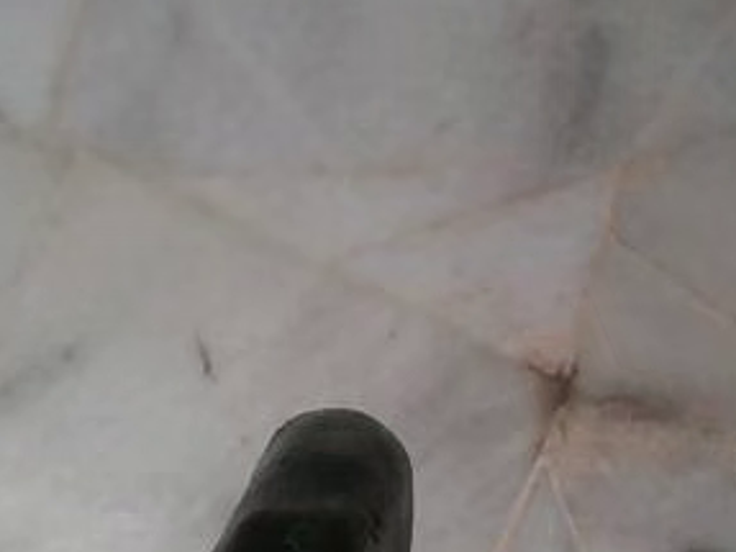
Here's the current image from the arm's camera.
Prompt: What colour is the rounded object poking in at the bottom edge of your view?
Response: Very dark grey, nearly black

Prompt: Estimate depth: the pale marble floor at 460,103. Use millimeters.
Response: 688mm.

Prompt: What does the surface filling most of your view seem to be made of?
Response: Marble or a similar veined stone

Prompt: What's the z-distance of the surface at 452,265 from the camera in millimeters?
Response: 669mm.

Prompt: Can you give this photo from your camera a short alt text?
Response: A dark, rounded fingertip-like part over a pale, veined stone surface with brownish marks.

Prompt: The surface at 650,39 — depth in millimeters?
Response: 669mm.

